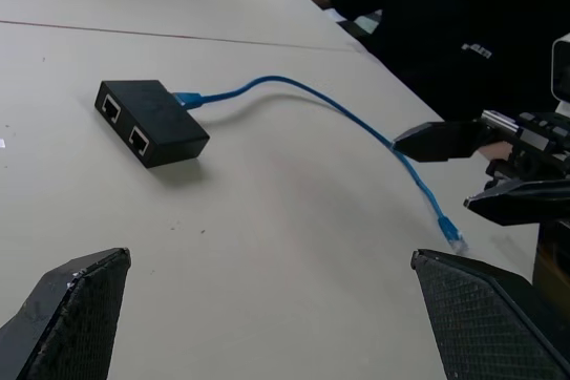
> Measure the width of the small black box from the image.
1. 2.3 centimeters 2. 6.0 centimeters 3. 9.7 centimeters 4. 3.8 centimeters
2
